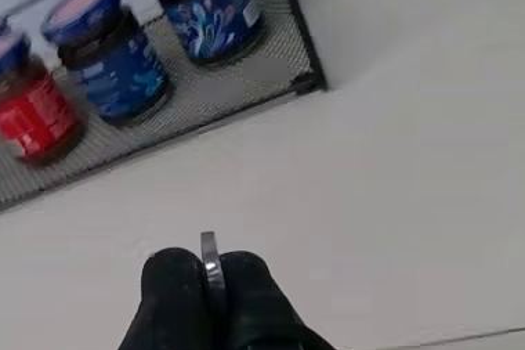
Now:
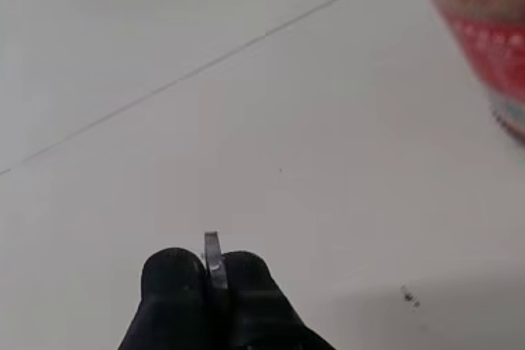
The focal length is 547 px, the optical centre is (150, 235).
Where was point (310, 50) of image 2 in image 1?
out of view
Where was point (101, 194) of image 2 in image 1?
out of view
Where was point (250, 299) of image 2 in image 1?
on the gripper
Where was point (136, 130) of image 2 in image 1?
out of view
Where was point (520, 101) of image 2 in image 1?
out of view
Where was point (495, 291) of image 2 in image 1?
out of view
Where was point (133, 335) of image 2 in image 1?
on the gripper
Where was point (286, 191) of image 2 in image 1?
out of view
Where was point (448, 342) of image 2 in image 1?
out of view
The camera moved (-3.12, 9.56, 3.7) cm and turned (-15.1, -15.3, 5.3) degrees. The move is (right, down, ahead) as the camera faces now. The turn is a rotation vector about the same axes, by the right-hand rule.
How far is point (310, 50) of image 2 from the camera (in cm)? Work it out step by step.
Same point in image 1: out of view, so can't triangulate
Depth ≈ 21.1 cm
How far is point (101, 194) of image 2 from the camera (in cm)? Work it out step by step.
Same point in image 1: out of view, so can't triangulate
Depth ≈ 27.2 cm
